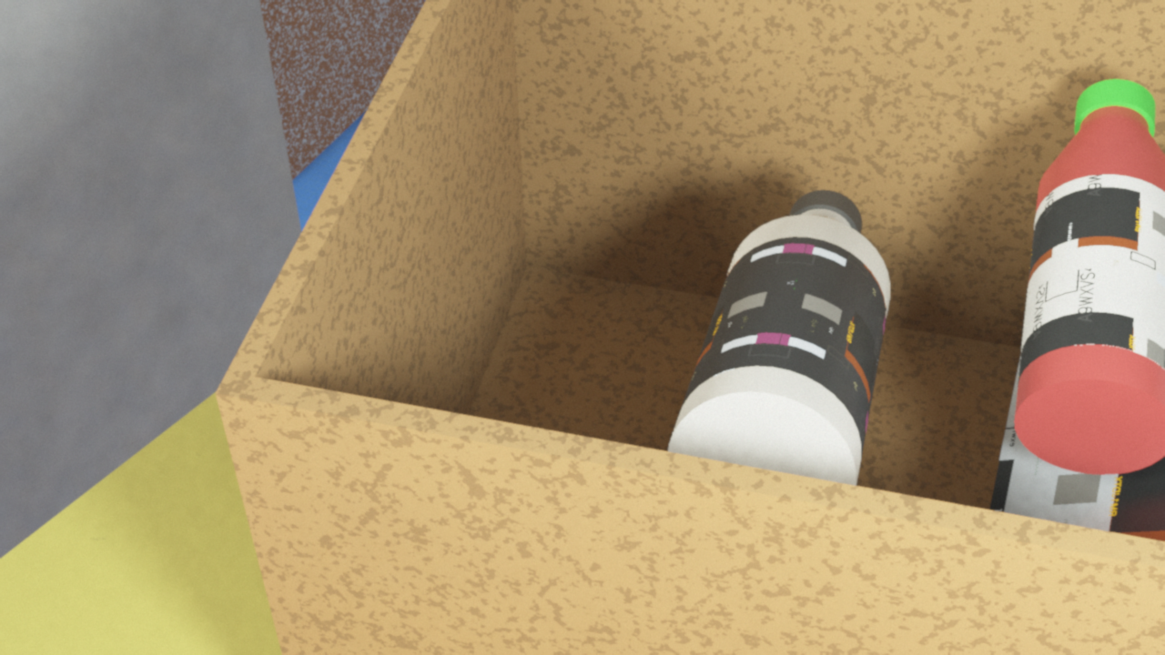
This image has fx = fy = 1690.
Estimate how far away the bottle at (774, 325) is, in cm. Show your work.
Physical size ≈ 6.0 cm
Edge pixels: (714, 314), (881, 345)
Size in the image = √((881 - 714)² + (345 - 314)²) = 170 px
Depth = focal length · physical size / size in the image = 1690 · 6.0 / 170 = 59.6 cm
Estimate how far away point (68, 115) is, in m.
1.07
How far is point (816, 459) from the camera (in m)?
0.54
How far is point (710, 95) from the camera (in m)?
0.75
